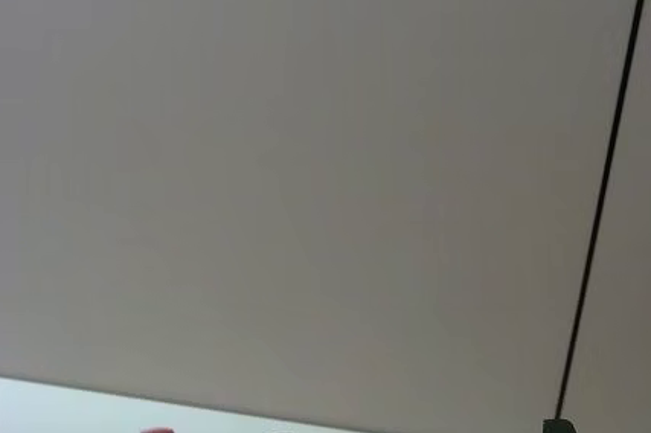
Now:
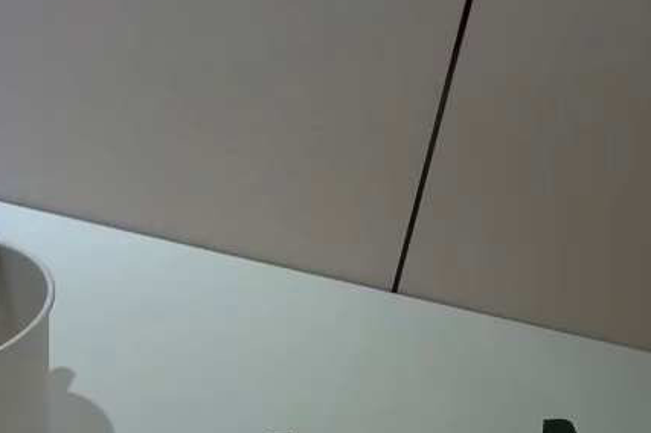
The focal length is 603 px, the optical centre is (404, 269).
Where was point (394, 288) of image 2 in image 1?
out of view
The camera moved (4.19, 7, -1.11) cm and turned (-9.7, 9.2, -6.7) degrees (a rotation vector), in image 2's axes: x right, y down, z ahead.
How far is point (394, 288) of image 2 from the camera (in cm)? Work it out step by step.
In image 1: out of view, so can't triangulate
Depth by eye: about 46.4 cm
